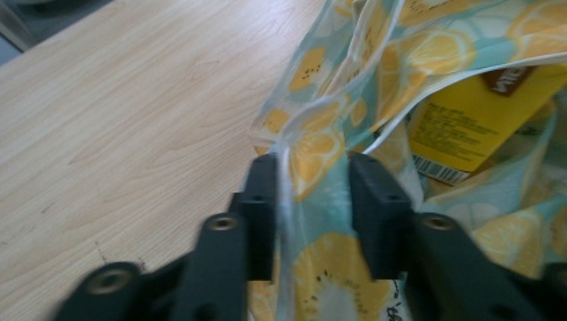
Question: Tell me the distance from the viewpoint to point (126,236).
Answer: 0.205 m.

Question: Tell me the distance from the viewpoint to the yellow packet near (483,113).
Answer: 0.131 m.

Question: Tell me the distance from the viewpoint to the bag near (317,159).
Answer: 0.107 m.

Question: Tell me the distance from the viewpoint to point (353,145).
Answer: 0.120 m.

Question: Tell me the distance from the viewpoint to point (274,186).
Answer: 0.088 m.

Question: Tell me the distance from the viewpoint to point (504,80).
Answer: 0.114 m.

